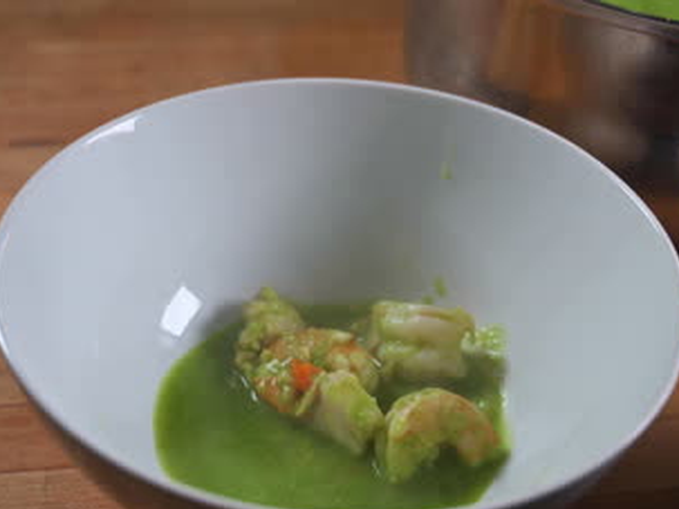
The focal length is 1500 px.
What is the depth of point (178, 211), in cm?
44.2
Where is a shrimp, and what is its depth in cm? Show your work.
Position in the image: (433, 433)
Opposite edges: (377, 440), (491, 424)
Size in pixels = sqrt((491 - 377)**2 + (440 - 424)**2) = 115 px
Actual size ~ 3.0 cm
Depth = focal length * actual size / size in pixels = 1500 * 3.0 / 115 = 39.1 cm
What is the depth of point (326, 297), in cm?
46.2
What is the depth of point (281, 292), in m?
0.458
